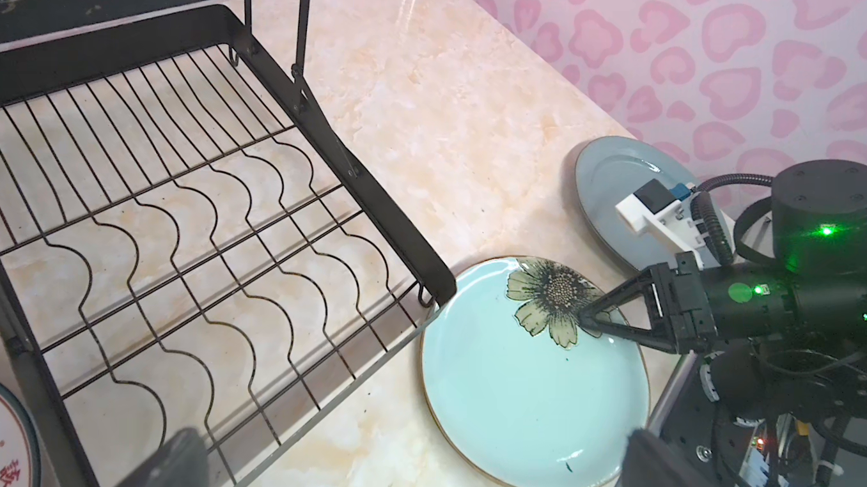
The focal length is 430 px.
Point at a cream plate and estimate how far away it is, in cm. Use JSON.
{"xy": [534, 388], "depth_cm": 40.3}
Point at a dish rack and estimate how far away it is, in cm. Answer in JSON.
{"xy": [206, 271], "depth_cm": 39.2}
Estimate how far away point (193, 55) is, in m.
0.527
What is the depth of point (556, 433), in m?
0.385
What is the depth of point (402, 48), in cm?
64.3
